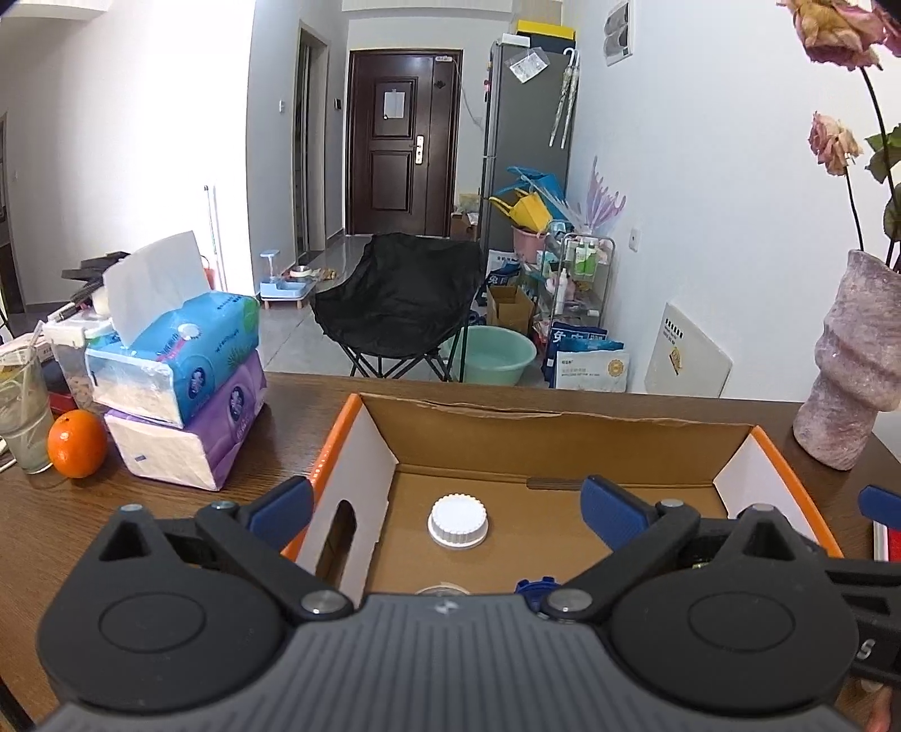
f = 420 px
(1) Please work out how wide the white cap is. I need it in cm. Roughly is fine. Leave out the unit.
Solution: 4
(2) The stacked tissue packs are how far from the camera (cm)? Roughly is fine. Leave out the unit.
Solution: 25
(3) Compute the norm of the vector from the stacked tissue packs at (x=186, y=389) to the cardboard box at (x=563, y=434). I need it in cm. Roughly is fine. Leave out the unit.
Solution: 27
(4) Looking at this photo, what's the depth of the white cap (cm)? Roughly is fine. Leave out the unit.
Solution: 27
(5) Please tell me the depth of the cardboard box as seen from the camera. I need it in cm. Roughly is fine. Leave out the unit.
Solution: 30
